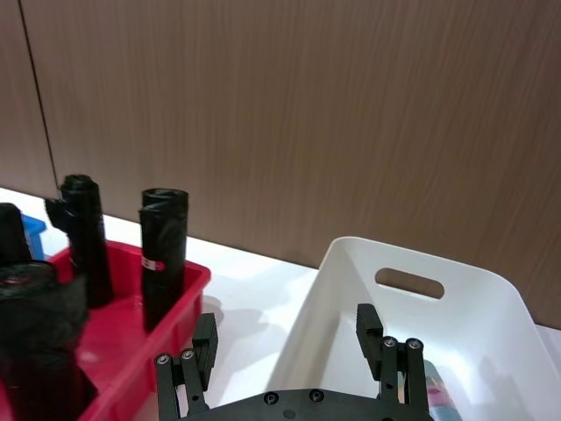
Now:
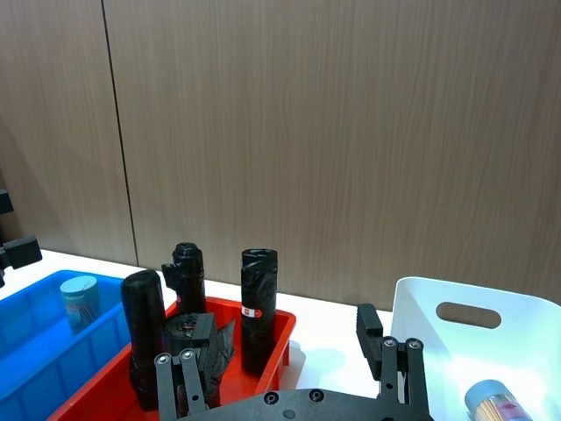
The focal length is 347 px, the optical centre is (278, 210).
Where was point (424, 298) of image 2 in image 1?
[363, 262]
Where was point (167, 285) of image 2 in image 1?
[54, 225]
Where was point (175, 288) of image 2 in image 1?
[65, 228]
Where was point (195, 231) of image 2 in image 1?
[121, 166]
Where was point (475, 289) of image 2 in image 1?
[421, 256]
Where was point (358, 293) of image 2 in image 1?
[299, 249]
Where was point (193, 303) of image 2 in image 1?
[90, 248]
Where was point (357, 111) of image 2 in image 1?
[310, 29]
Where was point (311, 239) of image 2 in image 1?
[250, 185]
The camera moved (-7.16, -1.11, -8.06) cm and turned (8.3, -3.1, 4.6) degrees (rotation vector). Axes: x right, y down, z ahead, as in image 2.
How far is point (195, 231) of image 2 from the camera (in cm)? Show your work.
Match in image 1: (121, 166)
Lens distortion: small
With the camera's turn undone = (121, 166) rotated by (-8.3, 3.1, -4.6) degrees = (143, 228)
Shift in x = 143 - 195 = -52 px
Pixels from centre = 143 - 278 = -135 px
Depth = (focal length * move right - pixels from centre * move ahead) / shift = (347 * (-7.16) - (-135) * (-8.06)) / (-52) = (-2484.52 - 1088.1) / (-52) = -3572.62 / (-52) = 68.7 cm
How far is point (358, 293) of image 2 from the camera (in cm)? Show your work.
Match in image 1: (299, 249)
Lens distortion: small
With the camera's turn undone = (299, 249) rotated by (-8.3, 3.1, -4.6) degrees = (324, 299)
Shift in x = 324 - 358 = -34 px
Pixels from centre = 324 - 278 = 46 px
Depth = (focal length * move right - pixels from centre * move ahead) / shift = (347 * (-7.16) - 46 * (-8.06)) / (-34) = (-2484.52 - (-370.76)) / (-34) = -2113.76 / (-34) = 62.2 cm
